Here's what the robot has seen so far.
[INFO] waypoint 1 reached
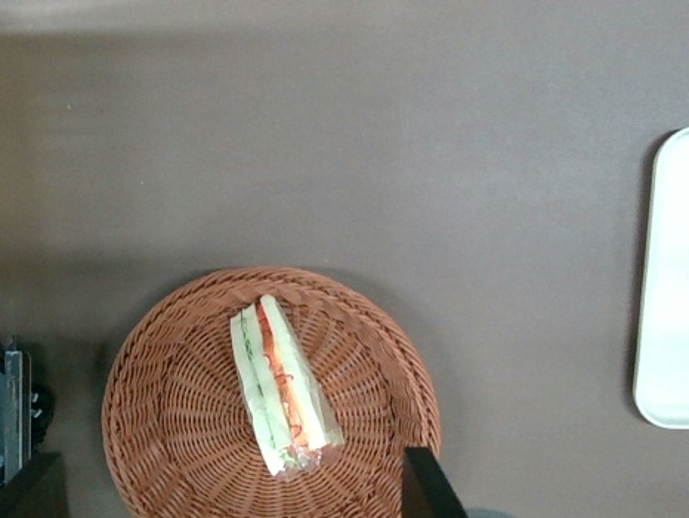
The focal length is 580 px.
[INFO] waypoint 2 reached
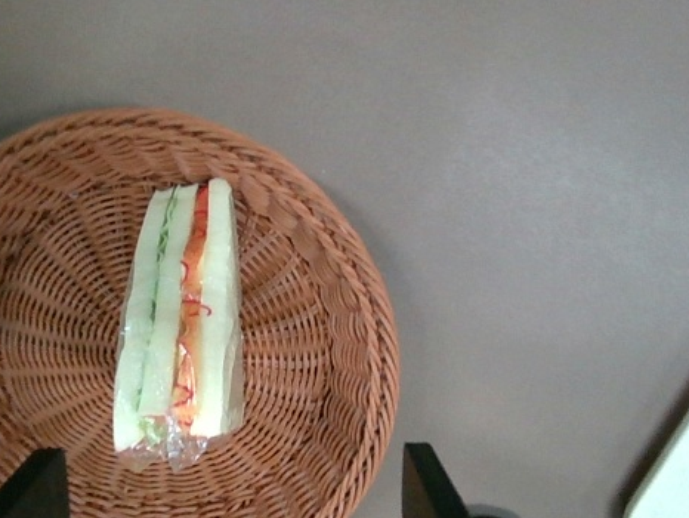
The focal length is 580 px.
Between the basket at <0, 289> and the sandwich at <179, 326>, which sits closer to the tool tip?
the sandwich
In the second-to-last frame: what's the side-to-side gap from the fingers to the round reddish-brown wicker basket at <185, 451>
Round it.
left 11 centimetres
